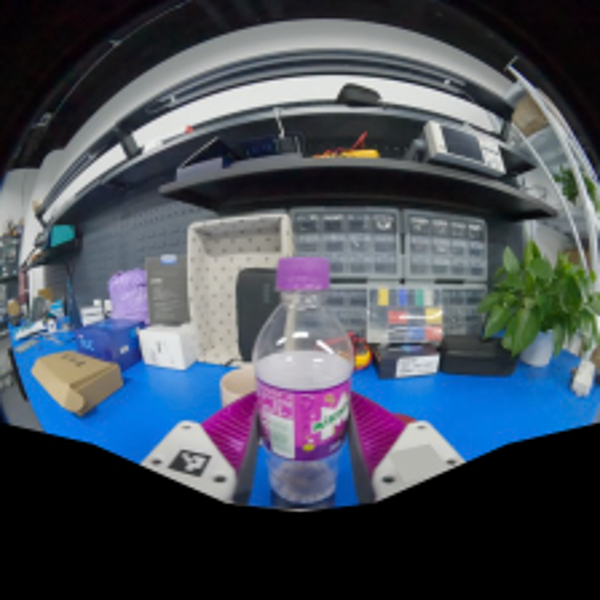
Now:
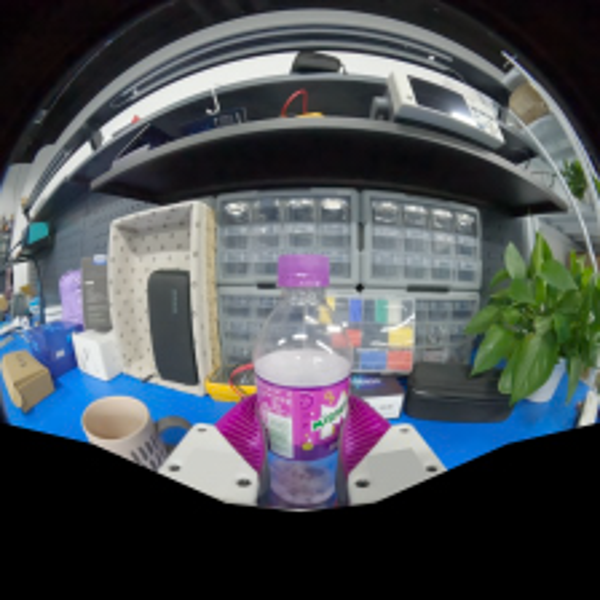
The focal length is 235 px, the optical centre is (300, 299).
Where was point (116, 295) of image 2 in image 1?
[195, 291]
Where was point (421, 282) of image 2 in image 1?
[444, 277]
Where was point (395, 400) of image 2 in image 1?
[433, 359]
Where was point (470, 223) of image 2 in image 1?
[478, 231]
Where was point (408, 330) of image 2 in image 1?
[438, 312]
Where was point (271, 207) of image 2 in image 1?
[336, 220]
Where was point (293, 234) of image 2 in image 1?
[353, 241]
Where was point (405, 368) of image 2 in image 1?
[437, 339]
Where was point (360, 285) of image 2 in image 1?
[403, 279]
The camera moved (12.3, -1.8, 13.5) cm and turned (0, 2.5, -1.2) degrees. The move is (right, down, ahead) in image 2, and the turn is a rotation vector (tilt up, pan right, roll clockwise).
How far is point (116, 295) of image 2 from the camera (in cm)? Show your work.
In image 1: (195, 291)
Lens distortion: too large to triangulate
Depth by eye: about 39.7 cm
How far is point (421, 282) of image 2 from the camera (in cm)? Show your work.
In image 1: (444, 277)
Lens distortion: too large to triangulate
Depth by eye: about 41.7 cm
